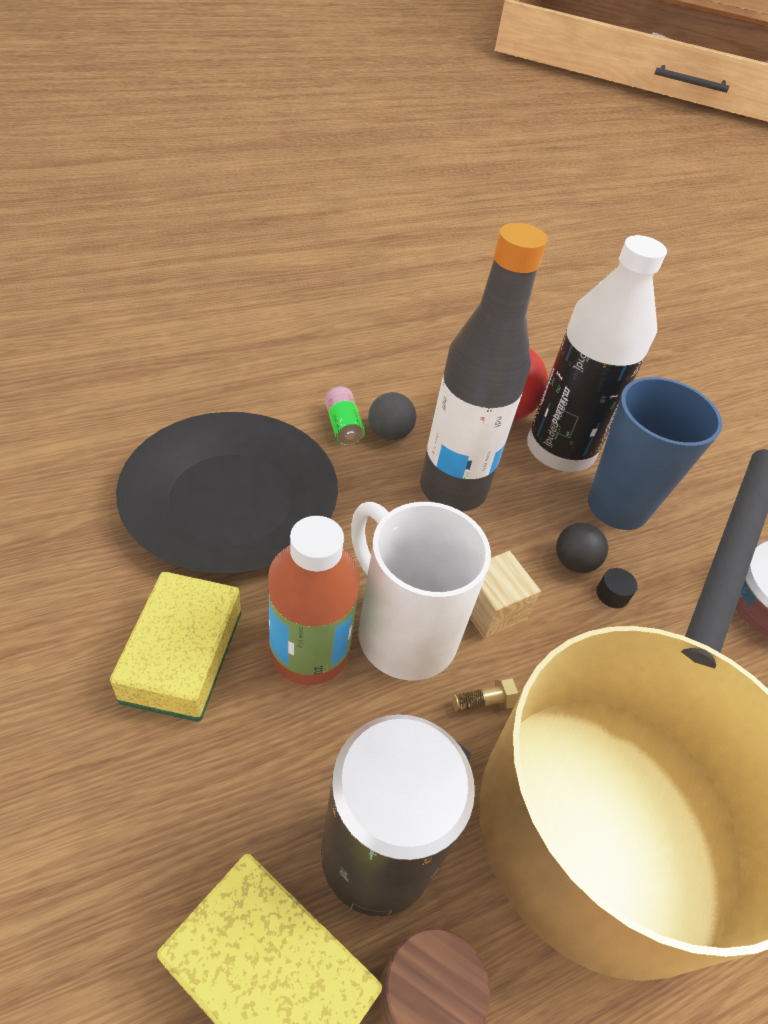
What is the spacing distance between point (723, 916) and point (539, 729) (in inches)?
5.64

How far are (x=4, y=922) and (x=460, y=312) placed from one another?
666mm

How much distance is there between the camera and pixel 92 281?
0.751m

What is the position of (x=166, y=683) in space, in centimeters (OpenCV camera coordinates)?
(-13.3, 10.5, 43.6)

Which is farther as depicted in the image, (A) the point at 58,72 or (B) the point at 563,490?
(A) the point at 58,72

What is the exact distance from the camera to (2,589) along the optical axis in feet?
1.652

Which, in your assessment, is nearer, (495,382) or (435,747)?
(435,747)

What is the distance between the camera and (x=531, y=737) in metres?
0.472

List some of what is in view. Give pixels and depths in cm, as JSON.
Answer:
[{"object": "ball", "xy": [392, 416], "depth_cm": 61.4}]

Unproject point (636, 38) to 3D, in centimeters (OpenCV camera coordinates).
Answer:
(44.2, -82.8, 124.9)

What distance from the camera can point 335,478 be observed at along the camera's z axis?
1.909 feet

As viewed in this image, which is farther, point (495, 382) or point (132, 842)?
point (495, 382)

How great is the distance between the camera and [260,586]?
20.84 inches

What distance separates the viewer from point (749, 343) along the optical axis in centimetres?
81.6

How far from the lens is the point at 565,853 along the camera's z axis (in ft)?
1.400

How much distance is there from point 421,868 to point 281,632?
0.168 m

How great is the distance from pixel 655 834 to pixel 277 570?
0.283 metres

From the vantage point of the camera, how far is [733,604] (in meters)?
0.442
